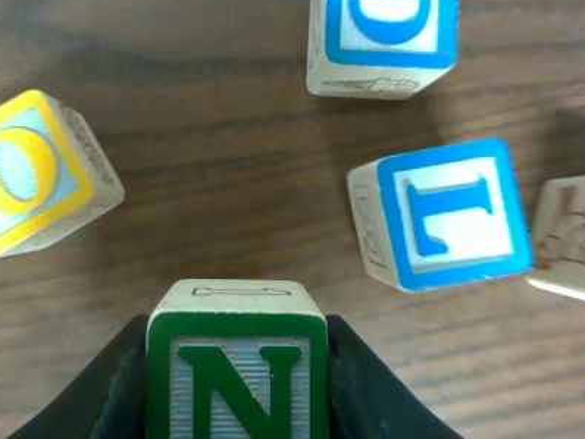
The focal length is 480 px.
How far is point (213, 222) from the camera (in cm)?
13.5
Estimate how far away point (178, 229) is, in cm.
13.5
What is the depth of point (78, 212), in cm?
11.1
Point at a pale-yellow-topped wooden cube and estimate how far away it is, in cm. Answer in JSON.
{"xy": [31, 182], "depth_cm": 10.7}
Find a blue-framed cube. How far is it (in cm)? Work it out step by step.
Pixel: (437, 204)
Edges: (426, 150), (453, 284)
Span in the image = √((453 - 426)² + (284 - 150)²) = 137 px
Actual span ≈ 3.0 cm
Distance from the camera = focal length × actual span / span in the image = 480 × 3.0 / 137 = 10.5 cm
